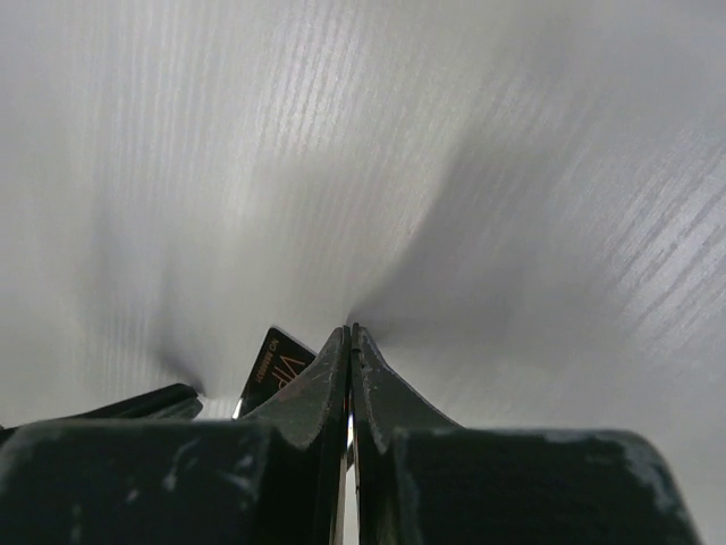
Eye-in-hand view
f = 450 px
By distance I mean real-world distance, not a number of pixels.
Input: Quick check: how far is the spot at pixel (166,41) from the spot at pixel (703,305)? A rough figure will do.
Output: 7in
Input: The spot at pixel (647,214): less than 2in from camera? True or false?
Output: false
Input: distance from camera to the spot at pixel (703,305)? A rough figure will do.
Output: 4in
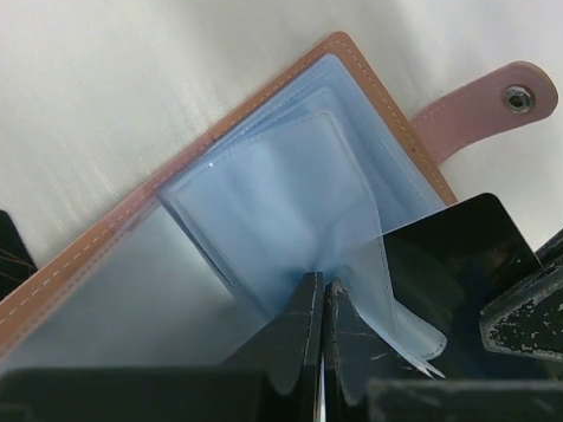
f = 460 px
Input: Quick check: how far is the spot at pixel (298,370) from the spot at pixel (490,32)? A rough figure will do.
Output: 7in
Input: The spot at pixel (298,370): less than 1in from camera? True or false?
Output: false
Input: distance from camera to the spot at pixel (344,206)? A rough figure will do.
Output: 6in
